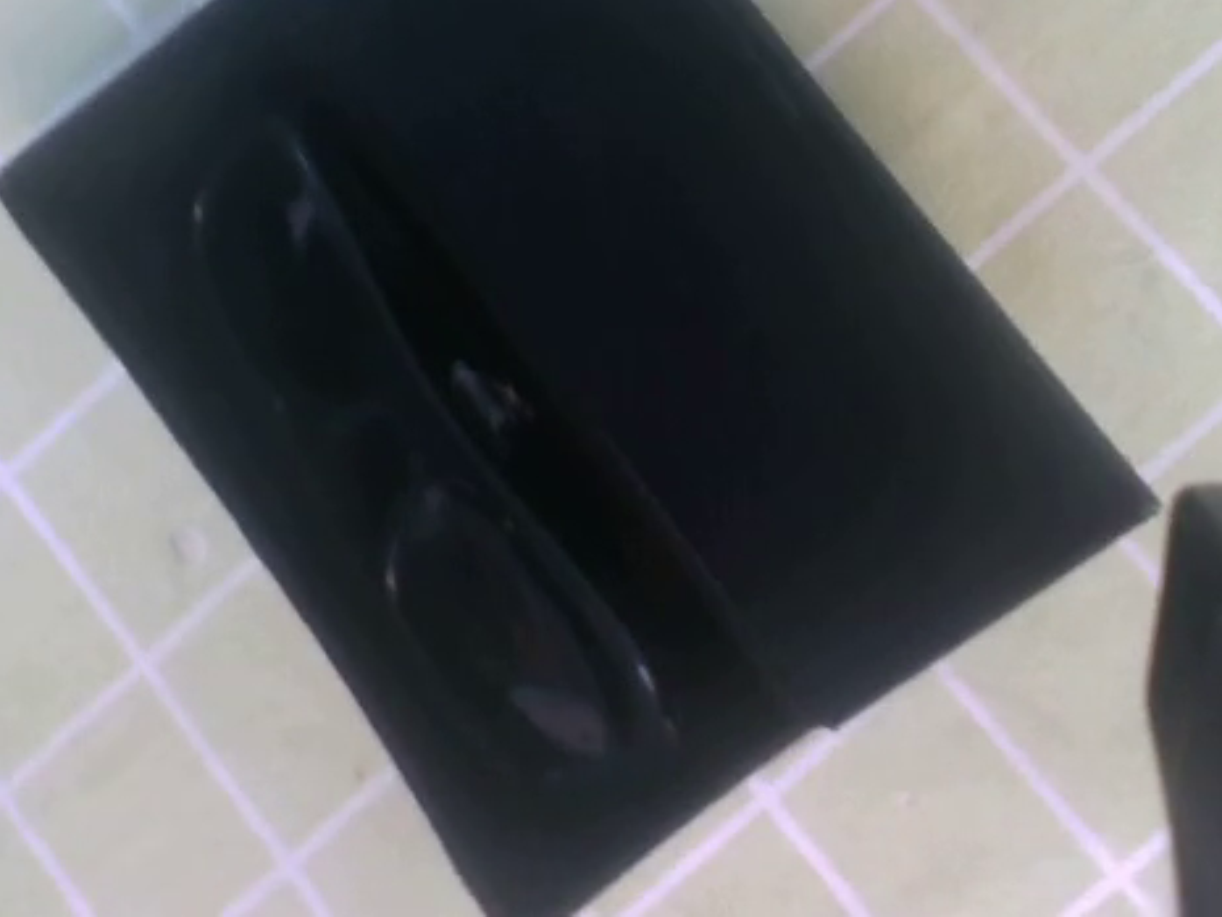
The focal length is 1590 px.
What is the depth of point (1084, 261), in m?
0.290
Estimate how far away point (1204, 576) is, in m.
0.101
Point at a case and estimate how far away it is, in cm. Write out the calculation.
Location: (713, 366)
Opposite edges: (242, 531), (808, 77)
Size in pixels = √((808 - 242)² + (531 - 77)²) = 726 px
Real size ≈ 12.3 cm
Distance = focal length × real size / size in pixels = 1590 × 12.3 / 726 = 26.9 cm
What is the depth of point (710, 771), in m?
0.255
